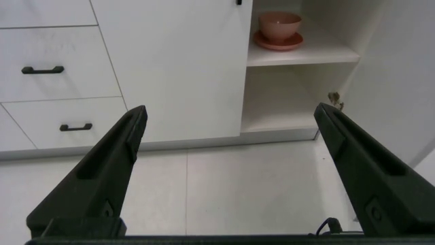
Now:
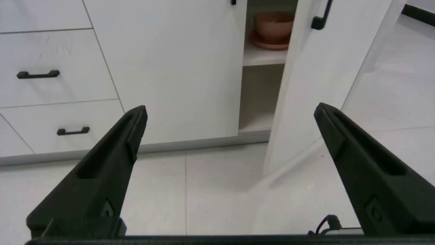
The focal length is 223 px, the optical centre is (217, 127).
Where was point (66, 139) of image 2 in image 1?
[68, 135]
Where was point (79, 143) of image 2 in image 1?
[81, 139]
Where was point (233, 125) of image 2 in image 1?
[235, 125]
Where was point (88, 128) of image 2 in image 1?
[90, 125]
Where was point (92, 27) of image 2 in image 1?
[97, 24]
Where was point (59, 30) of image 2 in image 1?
[64, 26]
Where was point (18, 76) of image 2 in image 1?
[23, 71]
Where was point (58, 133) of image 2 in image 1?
[61, 129]
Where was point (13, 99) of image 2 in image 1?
[17, 94]
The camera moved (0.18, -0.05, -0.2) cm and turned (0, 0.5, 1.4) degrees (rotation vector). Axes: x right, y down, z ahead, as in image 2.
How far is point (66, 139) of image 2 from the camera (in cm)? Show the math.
Same point in image 1: (68, 135)
Lens distortion: small
Corrected for the turn = (68, 135) rotated by (0, -0.5, -1.4) degrees = (65, 139)
Disparity in x = 65 − 66 = -1 px, too small to triangulate
Estimated depth ≈ 77.2 cm
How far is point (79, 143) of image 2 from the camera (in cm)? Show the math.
Same point in image 1: (81, 139)
Lens distortion: small
Corrected for the turn = (81, 139) rotated by (0, -0.5, -1.4) degrees = (79, 142)
Disparity in y = 142 − 143 = -1 px, too small to triangulate
Estimated depth ≈ 78.7 cm
